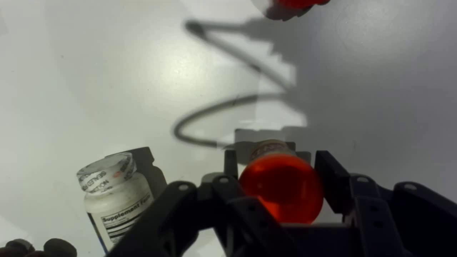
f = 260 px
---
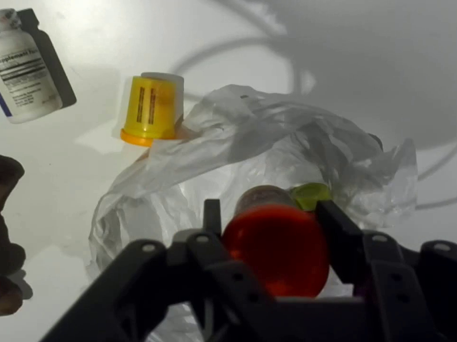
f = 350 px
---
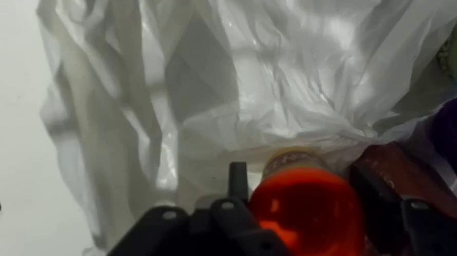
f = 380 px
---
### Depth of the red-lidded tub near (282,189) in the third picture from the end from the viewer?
15.2 centimetres.

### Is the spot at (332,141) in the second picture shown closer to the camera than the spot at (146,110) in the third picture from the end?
No.

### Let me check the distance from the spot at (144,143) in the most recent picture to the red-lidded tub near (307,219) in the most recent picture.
7.3 centimetres.

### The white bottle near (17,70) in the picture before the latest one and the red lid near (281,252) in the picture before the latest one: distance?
24.5 centimetres.

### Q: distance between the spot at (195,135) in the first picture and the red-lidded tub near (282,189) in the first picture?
8.6 centimetres.

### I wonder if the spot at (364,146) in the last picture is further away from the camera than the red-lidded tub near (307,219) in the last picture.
Yes.

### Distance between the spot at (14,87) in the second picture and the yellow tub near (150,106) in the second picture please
10.6 centimetres.

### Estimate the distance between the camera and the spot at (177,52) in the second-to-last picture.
31.1 centimetres.

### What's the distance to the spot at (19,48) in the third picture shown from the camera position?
20.8 centimetres.

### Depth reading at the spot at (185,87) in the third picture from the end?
19.8 centimetres.

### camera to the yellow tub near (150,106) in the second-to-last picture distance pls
28.7 centimetres.

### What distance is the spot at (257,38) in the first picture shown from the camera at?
18.3 centimetres.

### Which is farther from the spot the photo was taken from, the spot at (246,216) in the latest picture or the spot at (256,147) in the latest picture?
The spot at (256,147) in the latest picture.

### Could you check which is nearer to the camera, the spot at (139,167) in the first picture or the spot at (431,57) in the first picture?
The spot at (431,57) in the first picture.

